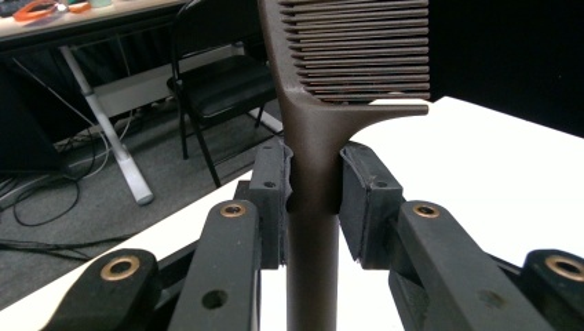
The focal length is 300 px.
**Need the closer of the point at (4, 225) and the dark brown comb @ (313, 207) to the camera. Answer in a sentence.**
Comparing how far the point at (4, 225) and the dark brown comb @ (313, 207) are from the camera, the nearer is the dark brown comb @ (313, 207).

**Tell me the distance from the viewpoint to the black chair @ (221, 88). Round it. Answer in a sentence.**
Seen from the camera, the black chair @ (221, 88) lies at a depth of 111 cm.

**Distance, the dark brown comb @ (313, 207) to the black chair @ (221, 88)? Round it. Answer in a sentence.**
Measured point to point, the dark brown comb @ (313, 207) and the black chair @ (221, 88) are 109 cm apart.

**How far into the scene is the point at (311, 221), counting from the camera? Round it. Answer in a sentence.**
In this image, the depth of the point at (311, 221) is roughly 10 cm.

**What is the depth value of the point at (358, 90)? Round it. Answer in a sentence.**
Relative to the camera, the point at (358, 90) sits at a depth of 10 cm.

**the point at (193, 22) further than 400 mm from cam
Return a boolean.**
True

